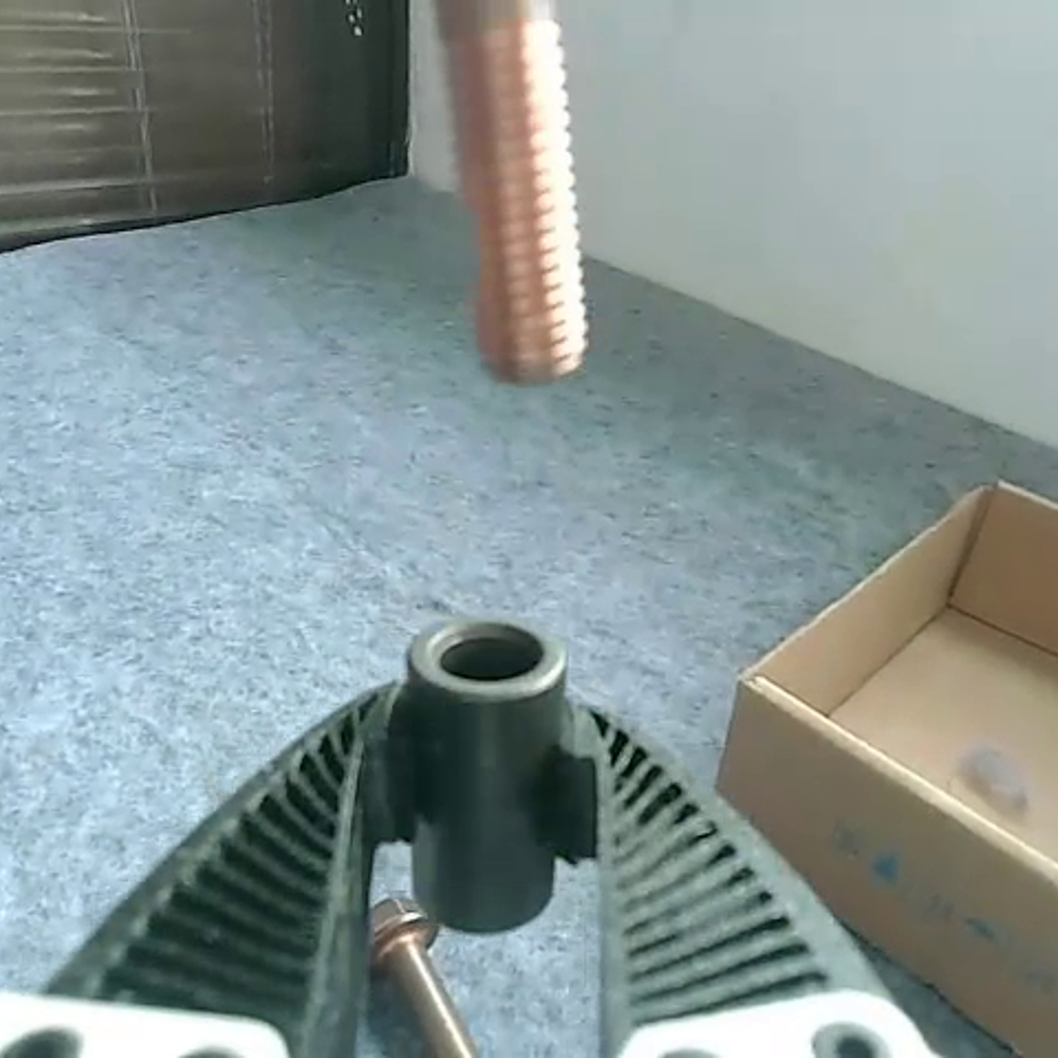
Need the black sleeve's length.
37 millimetres

Can you tell how far the black sleeve is from the camera?
107 millimetres

Wider than 39 millimetres? I mean the black sleeve. Write 1 for yes and 0 for no.
0

